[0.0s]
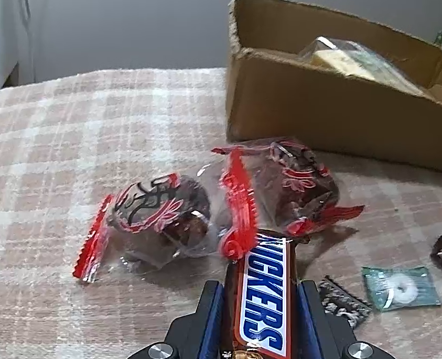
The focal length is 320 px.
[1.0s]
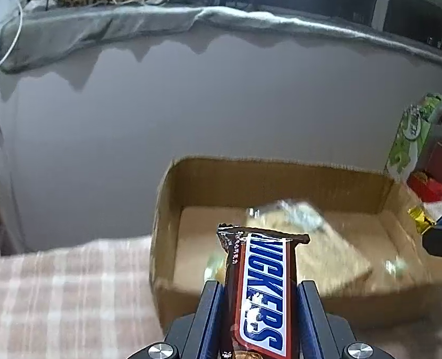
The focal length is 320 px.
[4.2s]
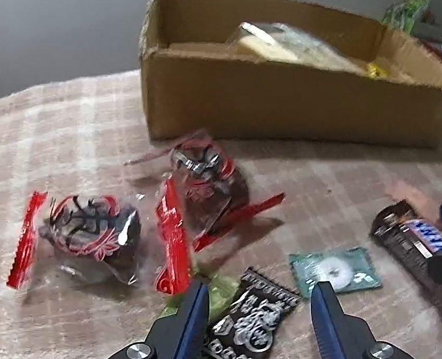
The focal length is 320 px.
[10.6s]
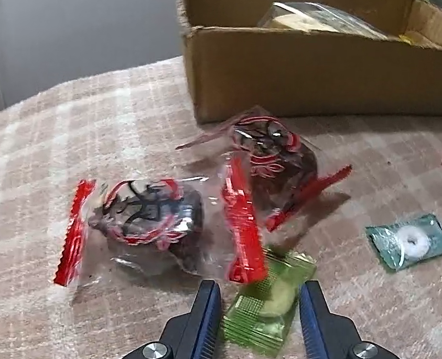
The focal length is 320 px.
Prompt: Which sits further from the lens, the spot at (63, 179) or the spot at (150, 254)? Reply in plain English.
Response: The spot at (63, 179) is the farther one.

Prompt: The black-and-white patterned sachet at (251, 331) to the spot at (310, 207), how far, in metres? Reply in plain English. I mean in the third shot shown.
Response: Around 0.088 m.

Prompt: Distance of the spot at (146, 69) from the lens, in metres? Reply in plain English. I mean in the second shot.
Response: It's 0.620 m away.

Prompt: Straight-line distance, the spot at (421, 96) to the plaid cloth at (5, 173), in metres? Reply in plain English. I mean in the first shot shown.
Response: 0.270 m

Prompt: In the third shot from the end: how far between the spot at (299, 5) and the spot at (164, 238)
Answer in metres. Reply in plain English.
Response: Approximately 1.473 m.

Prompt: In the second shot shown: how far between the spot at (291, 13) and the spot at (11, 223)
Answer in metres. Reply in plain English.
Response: Close to 1.387 m.

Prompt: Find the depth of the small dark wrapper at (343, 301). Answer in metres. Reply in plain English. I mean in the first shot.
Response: About 0.136 m from the camera.

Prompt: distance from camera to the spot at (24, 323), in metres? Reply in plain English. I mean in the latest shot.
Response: Somewhere near 0.114 m.

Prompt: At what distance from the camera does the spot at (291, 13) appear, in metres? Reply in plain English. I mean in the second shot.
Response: Somewhere near 1.354 m.

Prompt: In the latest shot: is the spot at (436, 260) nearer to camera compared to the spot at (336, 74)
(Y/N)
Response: Y

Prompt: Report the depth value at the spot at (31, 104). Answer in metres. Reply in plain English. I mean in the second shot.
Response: The spot at (31, 104) sits about 0.576 m away.

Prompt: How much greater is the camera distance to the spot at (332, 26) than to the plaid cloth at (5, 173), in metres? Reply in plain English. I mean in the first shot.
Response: The spot at (332, 26) is farther by 0.125 m.

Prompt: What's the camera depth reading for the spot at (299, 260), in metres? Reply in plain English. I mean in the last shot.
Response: Somewhere near 0.134 m.

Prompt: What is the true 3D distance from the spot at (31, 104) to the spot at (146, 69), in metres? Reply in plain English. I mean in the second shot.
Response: I'd say 0.254 m.

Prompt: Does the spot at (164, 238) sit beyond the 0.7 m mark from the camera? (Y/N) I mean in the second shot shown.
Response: N

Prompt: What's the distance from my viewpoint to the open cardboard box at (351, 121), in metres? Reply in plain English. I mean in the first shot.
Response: Estimated at 0.194 m.

